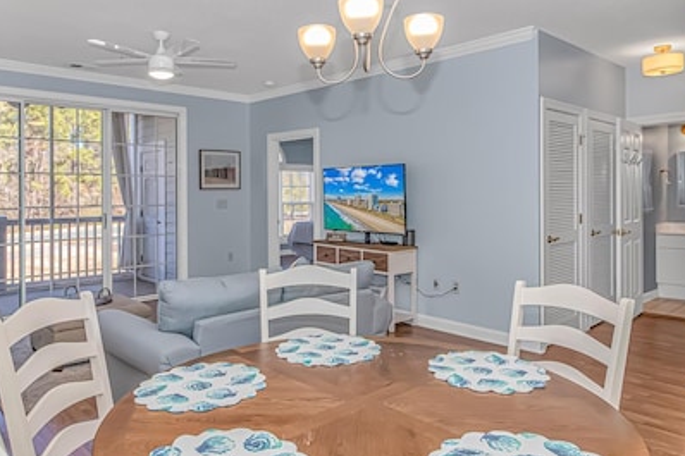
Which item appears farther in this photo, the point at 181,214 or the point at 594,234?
the point at 181,214

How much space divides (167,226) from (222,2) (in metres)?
3.58

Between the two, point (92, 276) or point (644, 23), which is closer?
point (644, 23)

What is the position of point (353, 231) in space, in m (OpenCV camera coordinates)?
(0.11, 0.02, 5.63)

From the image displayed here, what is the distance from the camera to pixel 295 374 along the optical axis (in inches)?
65.2

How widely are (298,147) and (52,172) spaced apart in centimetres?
411

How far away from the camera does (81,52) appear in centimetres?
471

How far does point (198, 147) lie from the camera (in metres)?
6.56

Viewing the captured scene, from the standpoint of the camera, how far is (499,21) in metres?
4.00

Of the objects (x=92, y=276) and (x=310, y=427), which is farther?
(x=92, y=276)

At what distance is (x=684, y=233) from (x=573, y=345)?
4.88 metres

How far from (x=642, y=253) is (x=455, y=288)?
8.59 ft

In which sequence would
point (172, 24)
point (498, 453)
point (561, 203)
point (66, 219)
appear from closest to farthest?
point (498, 453)
point (172, 24)
point (561, 203)
point (66, 219)

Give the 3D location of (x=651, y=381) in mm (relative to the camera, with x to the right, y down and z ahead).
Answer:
(2029, 996, 3773)

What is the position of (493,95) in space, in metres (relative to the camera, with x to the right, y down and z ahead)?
(1.25, -1.11, 4.53)

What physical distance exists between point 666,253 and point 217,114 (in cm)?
544

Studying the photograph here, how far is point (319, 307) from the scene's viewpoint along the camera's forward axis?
2309 millimetres

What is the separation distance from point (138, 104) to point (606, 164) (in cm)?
491

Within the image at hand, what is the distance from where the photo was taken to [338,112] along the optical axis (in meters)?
5.90

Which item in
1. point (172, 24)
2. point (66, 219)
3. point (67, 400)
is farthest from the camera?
point (66, 219)

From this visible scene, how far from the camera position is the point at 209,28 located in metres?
4.06

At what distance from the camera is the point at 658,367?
4.07 meters

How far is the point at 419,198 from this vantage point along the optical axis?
203 inches
